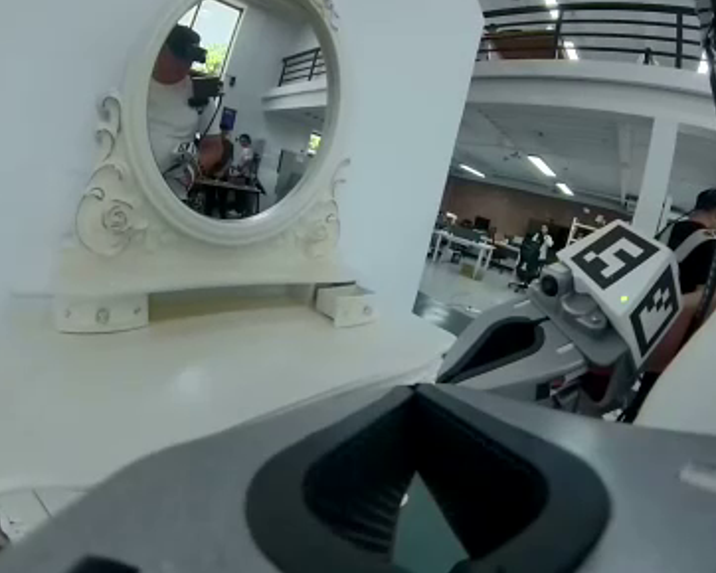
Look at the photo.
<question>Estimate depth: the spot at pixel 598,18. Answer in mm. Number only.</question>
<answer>2113</answer>
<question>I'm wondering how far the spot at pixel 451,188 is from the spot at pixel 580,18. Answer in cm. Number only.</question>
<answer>380.6</answer>
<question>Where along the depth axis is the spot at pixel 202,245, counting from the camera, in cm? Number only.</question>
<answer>70.7</answer>
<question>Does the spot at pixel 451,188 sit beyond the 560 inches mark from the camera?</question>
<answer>nope</answer>
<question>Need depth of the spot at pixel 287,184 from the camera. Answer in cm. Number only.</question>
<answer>84.1</answer>
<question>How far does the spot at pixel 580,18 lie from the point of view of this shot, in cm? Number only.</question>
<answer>226.1</answer>
